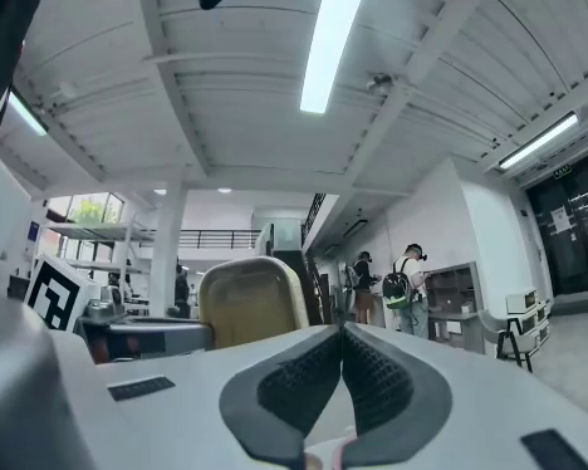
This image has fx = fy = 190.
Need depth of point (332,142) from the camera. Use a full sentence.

Point (332,142) sits 2.32 m from the camera.

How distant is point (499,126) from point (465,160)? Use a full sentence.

The vector from point (465,160) to point (499,126) has a length of 0.79 m.

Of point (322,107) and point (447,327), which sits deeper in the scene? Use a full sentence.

Seen from the camera, of point (322,107) and point (447,327) the further one is point (447,327).

